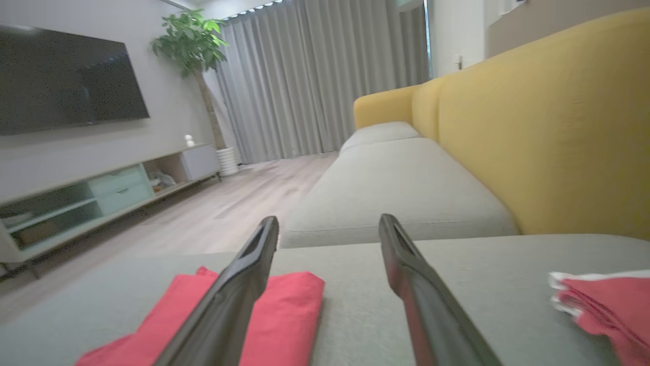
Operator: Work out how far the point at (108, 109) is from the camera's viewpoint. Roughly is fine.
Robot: 2.1 m
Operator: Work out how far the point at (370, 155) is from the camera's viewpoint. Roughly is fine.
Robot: 1.1 m
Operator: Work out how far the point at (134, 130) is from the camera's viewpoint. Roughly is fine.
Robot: 2.4 m
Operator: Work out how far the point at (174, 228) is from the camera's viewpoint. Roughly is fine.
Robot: 1.8 m
